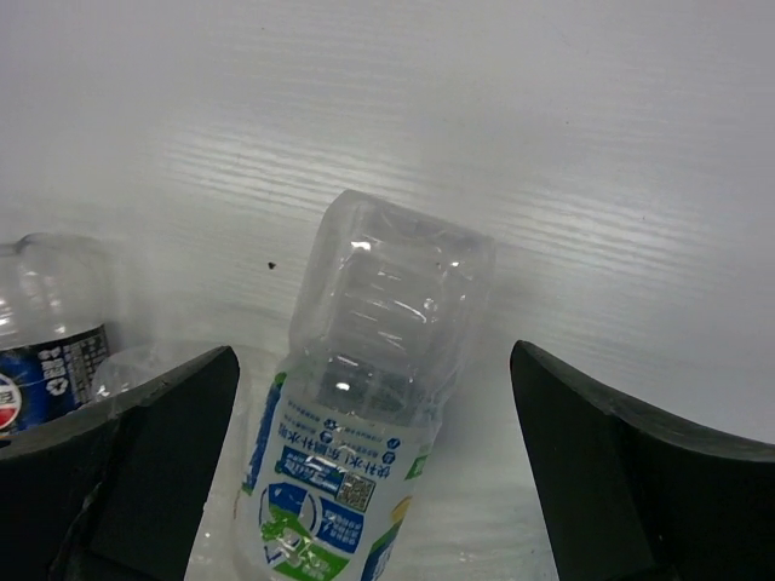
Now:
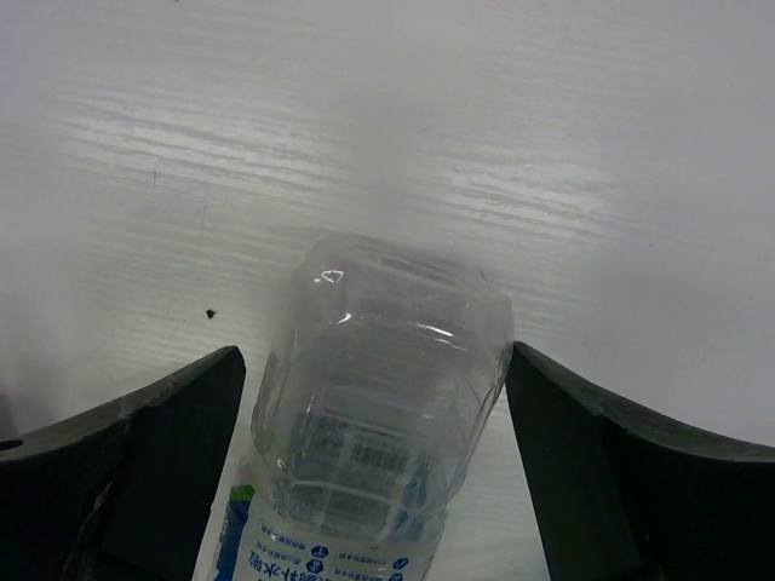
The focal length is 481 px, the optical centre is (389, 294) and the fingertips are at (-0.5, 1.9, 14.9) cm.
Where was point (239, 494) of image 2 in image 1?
[276, 382]
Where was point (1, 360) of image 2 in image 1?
[120, 295]
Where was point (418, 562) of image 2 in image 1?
[409, 447]
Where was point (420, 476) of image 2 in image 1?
[414, 374]
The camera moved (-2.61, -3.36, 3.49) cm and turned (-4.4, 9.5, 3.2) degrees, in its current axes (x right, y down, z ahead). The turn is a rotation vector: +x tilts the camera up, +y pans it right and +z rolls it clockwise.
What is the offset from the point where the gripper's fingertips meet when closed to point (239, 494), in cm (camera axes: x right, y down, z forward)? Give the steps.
Match in image 1: (276, 382)
Lens distortion: small
Corrected for the turn = (276, 382) rotated by (4.4, -9.5, -3.2) degrees = (194, 357)
Shift in y = 357 - 494 = -137 px
Pixels from centre = 357 - 294 = 63 px
Depth = (focal length * move down - pixels from centre * move ahead) / shift = (481 * (-3.36) - 63 * 3.49) / (-137) = (-1616.16 - 219.87) / (-137) = -1836.03 / (-137) = 13.4 cm
Right of the camera = (x - centre x) * depth / focal length = (239 - 389) * 13.4 / 481 = -4.2 cm
Down from the camera = (y - centre y) * depth / focal length = (494 - 294) * 13.4 / 481 = 5.6 cm
From the fingertips = (right, down, depth) - fingertips = (-4.2, 5.6, 13.4) - (-0.5, 1.9, 14.9) = (-3.7, 3.7, -1.5) cm
Between the fingers? maybe
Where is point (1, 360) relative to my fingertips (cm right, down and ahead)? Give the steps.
Match in image 1: (120, 295)
Lens distortion: small
Corrected for the turn = (120, 295) rotated by (4.4, -9.5, -3.2) degrees = (2, 275)
Shift in y = 275 - 360 = -85 px
Pixels from centre = 275 - 294 = -19 px
Depth = (focal length * move down - pixels from centre * move ahead) / shift = (481 * (-3.36) - (-19) * 3.49) / (-85) = (-1616.16 - (-66.31)) / (-85) = -1549.85 / (-85) = 18.2 cm
Right of the camera ≈ -14.9 cm
Down from the camera ≈ 2.5 cm
From the fingertips = (right, down, depth) - fingertips = (-14.9, 2.5, 18.2) - (-0.5, 1.9, 14.9) = (-14.4, 0.6, 3.3) cm
Between the fingers? no
